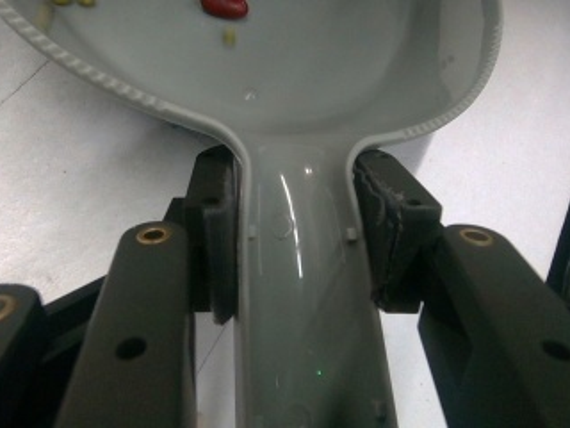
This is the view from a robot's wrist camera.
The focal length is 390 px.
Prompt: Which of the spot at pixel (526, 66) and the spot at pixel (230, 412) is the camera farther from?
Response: The spot at pixel (526, 66)

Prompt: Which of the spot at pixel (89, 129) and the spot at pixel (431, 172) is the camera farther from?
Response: The spot at pixel (431, 172)

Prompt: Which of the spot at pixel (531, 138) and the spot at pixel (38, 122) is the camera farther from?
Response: The spot at pixel (531, 138)

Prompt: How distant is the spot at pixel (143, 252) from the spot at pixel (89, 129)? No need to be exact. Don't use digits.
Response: Seven centimetres

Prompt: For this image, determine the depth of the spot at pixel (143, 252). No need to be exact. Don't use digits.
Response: Seven centimetres

